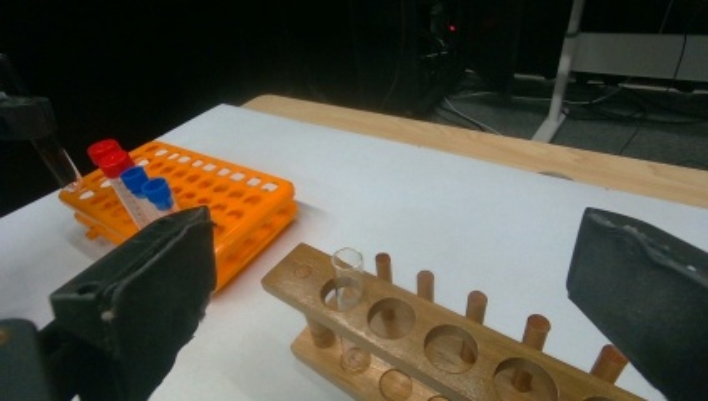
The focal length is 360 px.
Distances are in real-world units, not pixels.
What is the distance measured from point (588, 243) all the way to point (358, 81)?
5.548ft

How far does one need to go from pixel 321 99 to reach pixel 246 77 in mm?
379

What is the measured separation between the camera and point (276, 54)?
5.321 ft

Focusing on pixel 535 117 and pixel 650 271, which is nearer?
pixel 650 271

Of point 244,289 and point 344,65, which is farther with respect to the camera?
point 344,65

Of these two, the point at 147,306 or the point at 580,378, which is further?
the point at 580,378

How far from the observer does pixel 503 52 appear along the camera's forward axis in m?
1.582

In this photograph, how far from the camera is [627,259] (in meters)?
0.068

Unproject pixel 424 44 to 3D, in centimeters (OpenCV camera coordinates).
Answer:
(35.0, -76.0, 176.8)

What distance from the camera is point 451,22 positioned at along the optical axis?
1.965 m

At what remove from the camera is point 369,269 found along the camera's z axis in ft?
1.015

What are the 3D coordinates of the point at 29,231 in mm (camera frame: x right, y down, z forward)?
(-377, 37, 419)

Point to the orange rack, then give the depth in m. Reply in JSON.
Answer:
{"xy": [232, 208], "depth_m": 0.323}

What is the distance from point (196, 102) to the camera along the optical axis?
4.416ft

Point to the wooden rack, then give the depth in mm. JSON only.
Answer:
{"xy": [434, 368], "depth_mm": 151}

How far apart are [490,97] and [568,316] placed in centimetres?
188.0

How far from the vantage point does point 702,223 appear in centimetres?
29.8

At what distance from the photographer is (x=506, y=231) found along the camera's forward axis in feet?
1.055

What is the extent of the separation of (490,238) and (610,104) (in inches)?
71.60
